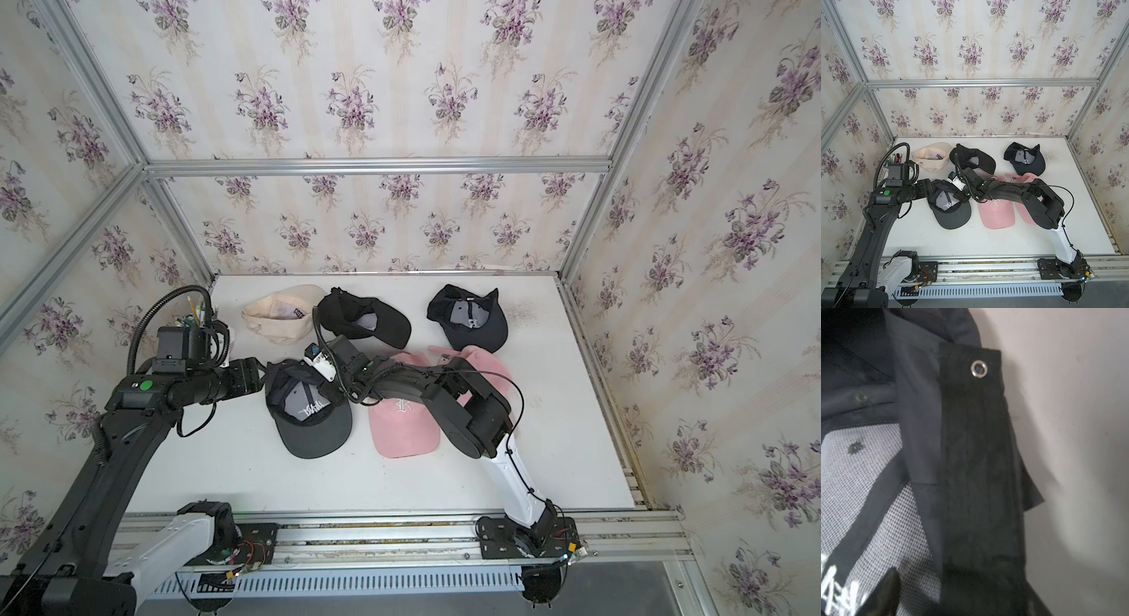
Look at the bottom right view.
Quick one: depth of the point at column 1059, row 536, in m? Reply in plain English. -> From the lens, the point at column 1059, row 536 is about 0.126 m away.
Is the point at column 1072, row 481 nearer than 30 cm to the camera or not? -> yes
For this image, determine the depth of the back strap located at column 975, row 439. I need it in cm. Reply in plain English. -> The z-distance from the camera to the back strap located at column 975, row 439 is 8.7 cm.
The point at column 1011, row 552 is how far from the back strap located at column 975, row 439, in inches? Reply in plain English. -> Taking depth into account, the back strap located at column 975, row 439 and the point at column 1011, row 552 are 1.6 in apart.
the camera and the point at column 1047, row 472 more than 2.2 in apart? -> yes
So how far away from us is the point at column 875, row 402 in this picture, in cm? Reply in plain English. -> Relative to the camera, the point at column 875, row 402 sits at a depth of 11.7 cm.
